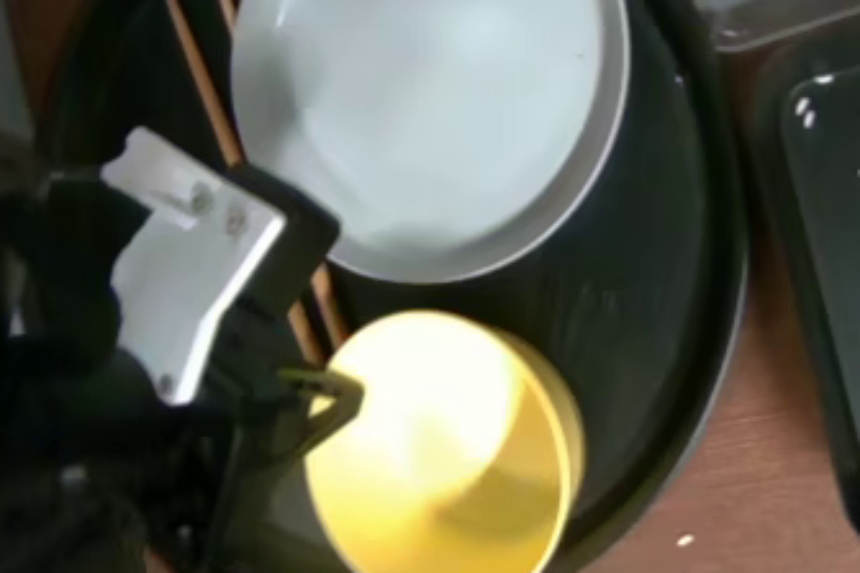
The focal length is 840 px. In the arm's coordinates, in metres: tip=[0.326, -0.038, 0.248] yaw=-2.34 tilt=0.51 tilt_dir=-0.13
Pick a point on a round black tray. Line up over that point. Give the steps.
Round black tray: pixel (619, 296)
Going straight down, the gripper lands at: (732, 313)
Offset right in the image ≈ -0.048 m
Offset up in the image ≈ 0.004 m
Image right, in the arm's axes = (cos(yaw), sin(yaw)) = (cos(-2.34), sin(-2.34)) = (-0.696, -0.718)
Image up, in the arm's axes = (-sin(yaw), cos(yaw)) = (0.718, -0.696)
Move = offset right × image right + offset up × image up = -0.048 × (-0.696, -0.718) + 0.004 × (0.718, -0.696) = (0.036, 0.032) m
Target = tip + move = (0.326, -0.038) + (0.036, 0.032) = (0.362, -0.006) m
Length of the move = √(0.036² + 0.032²) = 0.048 m
Lined up to begin with (within 0.02 m)? 0.048 ≥ 0.02, so no
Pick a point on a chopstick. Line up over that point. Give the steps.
Chopstick: pixel (173, 6)
Going straight down, the gripper lands at: (732, 313)
Offset right in the image ≈ -0.276 m
Offset up in the image ≈ 0.141 m
Image right, in the arm's axes = (cos(yaw), sin(yaw)) = (cos(-2.34), sin(-2.34)) = (-0.696, -0.718)
Image up, in the arm's axes = (-sin(yaw), cos(yaw)) = (0.718, -0.696)
Move = offset right × image right + offset up × image up = -0.276 × (-0.696, -0.718) + 0.141 × (0.718, -0.696) = (0.293, 0.100) m
Target = tip + move = (0.326, -0.038) + (0.293, 0.100) = (0.619, 0.062) m
Length of the move = √(0.293² + 0.100²) = 0.310 m
Lined up to begin with (within 0.02 m)? 0.310 ≥ 0.02, so no
